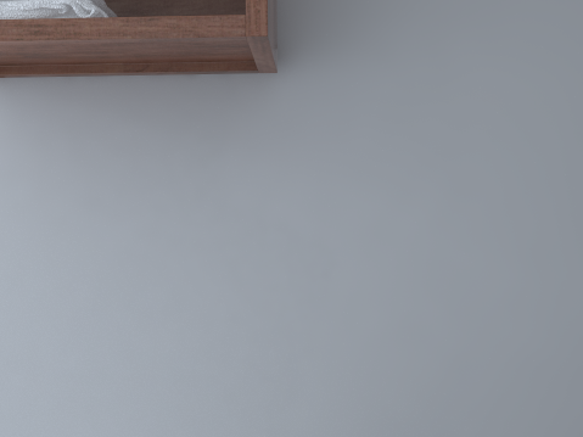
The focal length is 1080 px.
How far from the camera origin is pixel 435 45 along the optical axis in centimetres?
225

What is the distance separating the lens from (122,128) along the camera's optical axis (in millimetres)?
2261

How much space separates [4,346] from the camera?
2247 millimetres

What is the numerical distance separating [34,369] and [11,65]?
0.63 m

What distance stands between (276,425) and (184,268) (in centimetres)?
37

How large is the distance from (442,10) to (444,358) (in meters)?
0.72

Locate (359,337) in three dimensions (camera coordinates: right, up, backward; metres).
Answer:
(0.14, -0.24, -2.22)

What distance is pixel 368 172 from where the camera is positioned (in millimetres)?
2238

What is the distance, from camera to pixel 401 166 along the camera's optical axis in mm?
2236

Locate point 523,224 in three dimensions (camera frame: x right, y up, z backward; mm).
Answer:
(475, -11, -2221)

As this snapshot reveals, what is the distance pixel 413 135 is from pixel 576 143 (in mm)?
335

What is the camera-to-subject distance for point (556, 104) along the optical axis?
223 centimetres

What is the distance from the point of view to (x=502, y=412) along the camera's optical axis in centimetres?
220

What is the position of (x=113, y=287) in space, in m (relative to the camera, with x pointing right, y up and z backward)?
(-0.37, -0.14, -2.24)

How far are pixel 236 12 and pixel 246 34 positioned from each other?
364 mm

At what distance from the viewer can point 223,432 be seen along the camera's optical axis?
222 centimetres

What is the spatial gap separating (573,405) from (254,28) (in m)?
0.99

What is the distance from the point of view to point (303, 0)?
2.26 metres
